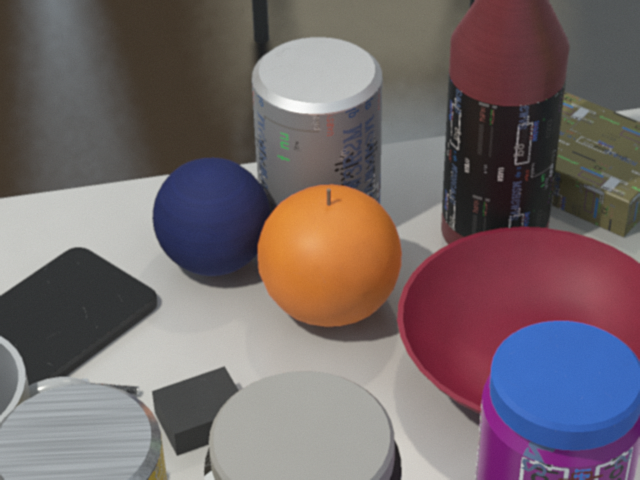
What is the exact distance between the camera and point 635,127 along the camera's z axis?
2.973ft

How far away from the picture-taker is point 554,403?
0.577m

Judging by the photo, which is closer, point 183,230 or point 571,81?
point 183,230

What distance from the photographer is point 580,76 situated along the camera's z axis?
8.088 feet

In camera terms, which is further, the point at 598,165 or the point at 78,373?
the point at 598,165

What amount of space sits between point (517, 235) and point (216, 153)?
152.5cm

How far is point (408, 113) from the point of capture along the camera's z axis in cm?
239.2

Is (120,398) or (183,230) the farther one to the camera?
(183,230)

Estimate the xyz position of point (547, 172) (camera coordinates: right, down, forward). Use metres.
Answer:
(0.130, -0.039, 0.822)

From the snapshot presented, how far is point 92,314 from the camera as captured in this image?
815 mm

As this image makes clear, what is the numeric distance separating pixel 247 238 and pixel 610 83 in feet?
5.705

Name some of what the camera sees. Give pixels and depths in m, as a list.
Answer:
- can (317, 118): 0.793 m
- box (598, 166): 0.877 m

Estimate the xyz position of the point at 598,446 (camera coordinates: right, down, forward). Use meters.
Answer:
(0.111, 0.083, 0.576)

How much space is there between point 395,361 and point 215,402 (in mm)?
107

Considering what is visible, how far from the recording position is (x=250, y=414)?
62.9 centimetres

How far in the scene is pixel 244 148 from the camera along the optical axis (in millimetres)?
2327

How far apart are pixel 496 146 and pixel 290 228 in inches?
4.88

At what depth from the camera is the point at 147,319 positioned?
823mm
